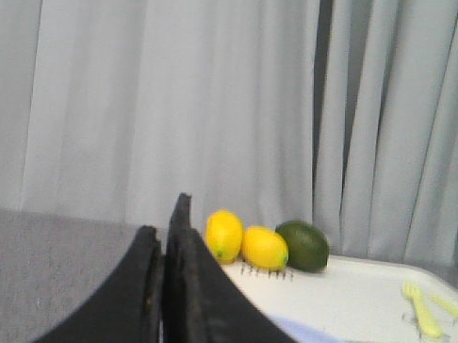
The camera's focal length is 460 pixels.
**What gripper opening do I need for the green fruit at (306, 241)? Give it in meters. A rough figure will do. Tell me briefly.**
The green fruit at (306, 241) measures 0.06 meters across.

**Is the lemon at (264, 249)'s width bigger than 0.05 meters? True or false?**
true

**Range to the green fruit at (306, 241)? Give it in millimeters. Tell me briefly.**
The green fruit at (306, 241) sits 687 millimeters from the camera.

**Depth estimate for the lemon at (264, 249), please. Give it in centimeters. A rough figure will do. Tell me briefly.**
In this image, the depth of the lemon at (264, 249) is roughly 67 centimeters.

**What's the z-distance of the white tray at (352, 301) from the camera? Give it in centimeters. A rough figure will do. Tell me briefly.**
Looking through the camera, the white tray at (352, 301) is about 62 centimeters away.

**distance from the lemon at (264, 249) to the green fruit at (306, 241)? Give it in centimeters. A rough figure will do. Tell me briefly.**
From the lemon at (264, 249) to the green fruit at (306, 241) it is 7 centimeters.

